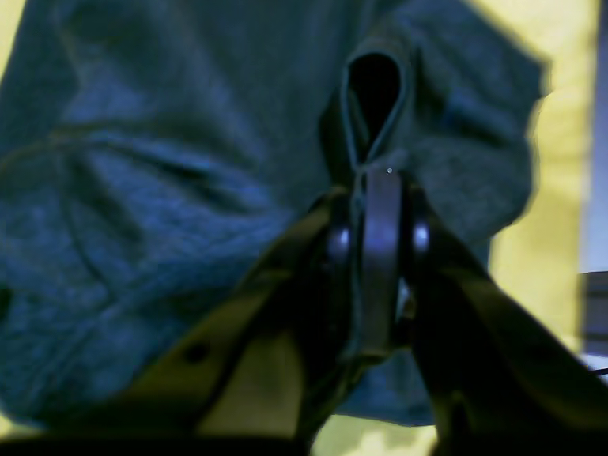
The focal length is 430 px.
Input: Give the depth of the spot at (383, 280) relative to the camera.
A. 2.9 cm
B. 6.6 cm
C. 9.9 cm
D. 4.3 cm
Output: C
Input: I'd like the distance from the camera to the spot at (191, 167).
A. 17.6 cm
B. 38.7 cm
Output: A
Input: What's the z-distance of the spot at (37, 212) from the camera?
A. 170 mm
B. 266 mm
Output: A
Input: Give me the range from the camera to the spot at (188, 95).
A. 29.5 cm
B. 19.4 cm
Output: B
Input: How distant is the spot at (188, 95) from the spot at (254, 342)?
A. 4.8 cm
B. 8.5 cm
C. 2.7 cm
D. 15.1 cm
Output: D
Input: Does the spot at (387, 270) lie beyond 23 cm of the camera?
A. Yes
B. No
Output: B
